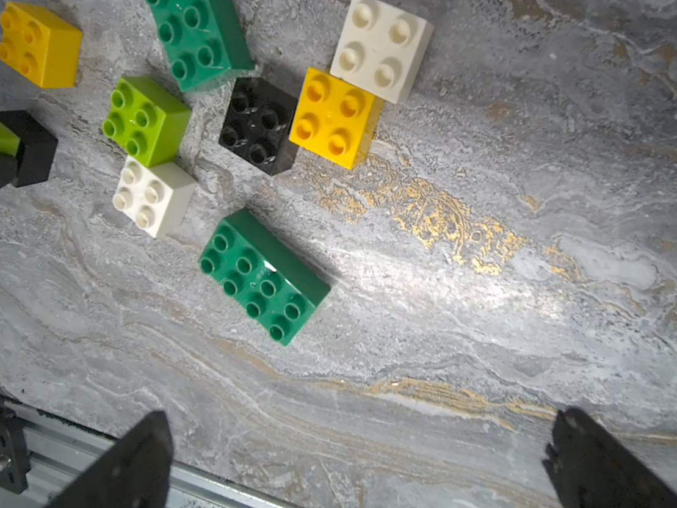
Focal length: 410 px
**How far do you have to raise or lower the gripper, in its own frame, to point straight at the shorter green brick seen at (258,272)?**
3.5cm down.

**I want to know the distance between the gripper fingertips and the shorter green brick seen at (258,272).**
Roughly 12.7cm.

